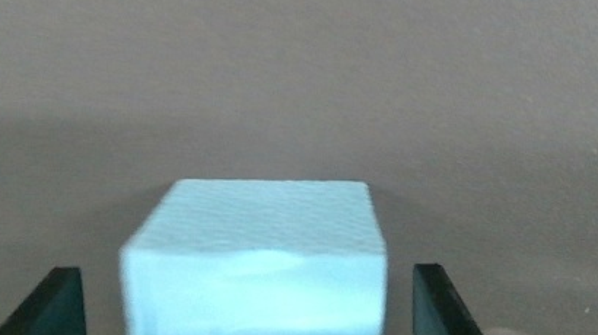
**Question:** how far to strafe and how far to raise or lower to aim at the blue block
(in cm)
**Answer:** 0.3cm to the right, 2.0cm up

